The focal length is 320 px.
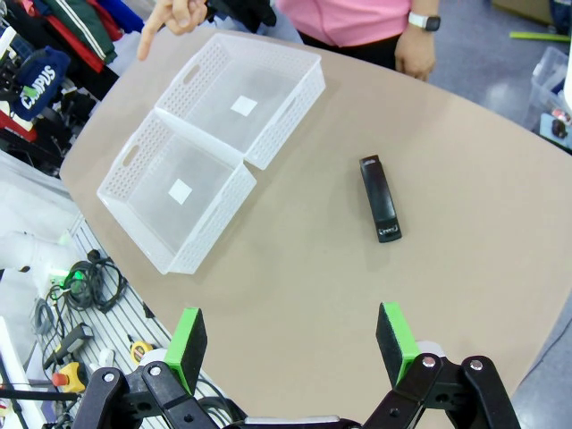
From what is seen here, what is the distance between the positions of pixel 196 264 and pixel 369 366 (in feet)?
1.032

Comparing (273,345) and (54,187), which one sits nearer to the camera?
(273,345)

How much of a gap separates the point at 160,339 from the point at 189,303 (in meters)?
0.247

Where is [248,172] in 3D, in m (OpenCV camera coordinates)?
(-0.058, -0.076, 0.501)

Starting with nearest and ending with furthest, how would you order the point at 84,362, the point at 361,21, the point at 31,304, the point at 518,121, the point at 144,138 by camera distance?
the point at 361,21 → the point at 144,138 → the point at 84,362 → the point at 518,121 → the point at 31,304

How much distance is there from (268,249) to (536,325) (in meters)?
0.406

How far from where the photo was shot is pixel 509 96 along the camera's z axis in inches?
50.88

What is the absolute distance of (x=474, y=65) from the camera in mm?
1405

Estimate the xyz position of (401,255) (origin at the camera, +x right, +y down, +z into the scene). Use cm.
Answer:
(15.6, 4.6, 41.9)

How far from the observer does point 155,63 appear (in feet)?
2.643

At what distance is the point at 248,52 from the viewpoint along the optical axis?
1.987 ft

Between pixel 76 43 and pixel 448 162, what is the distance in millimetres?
1967

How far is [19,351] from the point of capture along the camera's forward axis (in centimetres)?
166.5

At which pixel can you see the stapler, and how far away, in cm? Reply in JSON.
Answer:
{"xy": [379, 197], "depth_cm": 41.1}

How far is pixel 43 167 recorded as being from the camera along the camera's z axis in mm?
2264

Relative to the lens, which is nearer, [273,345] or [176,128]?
[273,345]

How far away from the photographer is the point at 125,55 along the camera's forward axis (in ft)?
6.118

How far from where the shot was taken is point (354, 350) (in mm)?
403
